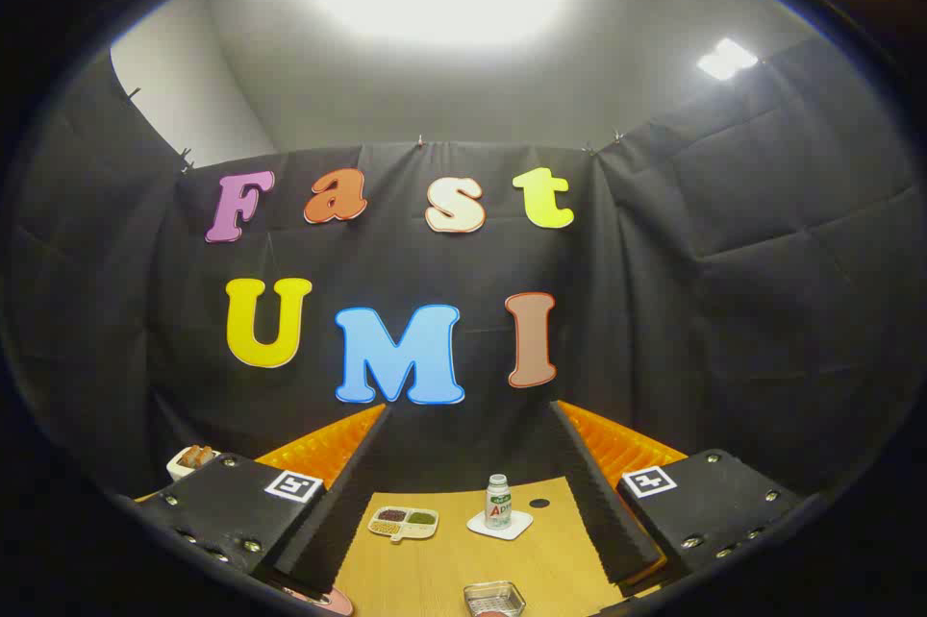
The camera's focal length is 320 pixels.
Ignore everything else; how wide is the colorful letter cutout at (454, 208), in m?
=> 0.149 m
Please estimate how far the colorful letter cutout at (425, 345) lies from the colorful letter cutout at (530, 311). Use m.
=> 0.319 m
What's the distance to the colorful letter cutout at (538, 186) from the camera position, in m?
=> 1.036 m
